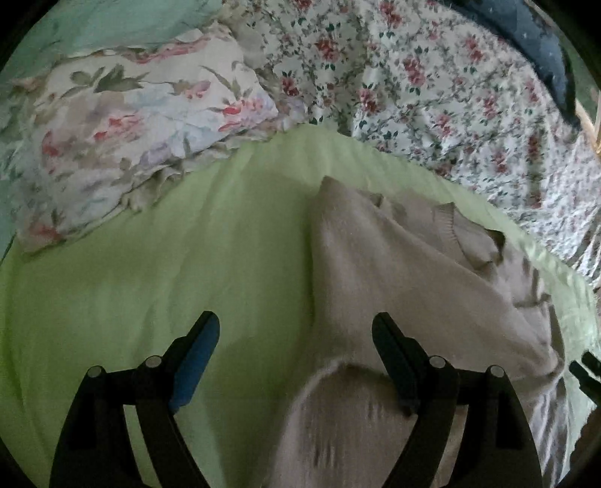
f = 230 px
### Can you tell how far the floral pillow at x=124, y=124 is from the camera? Use mm.
~162 mm

### Can you tell how far pixel x=206, y=189 is from the camera? Use mm.
~234 mm

### Can you tell how far the beige sweater at x=394, y=270 is from the camera? Use mm.
~187 mm

### Can you tell how far the lime green sheet at x=157, y=270 is from the camera? Use mm.
~168 mm

### Can you tell how far pixel x=433, y=266 is from the camera? Use mm.
~194 mm

### Can you tell how far pixel x=157, y=225 is from the camera? Use mm.
~198 mm

### Checking: how far is pixel x=186, y=318 from my camera right now? Use mm.
~149 mm

### Depth to pixel x=256, y=315, please. Use mm.
~161 mm

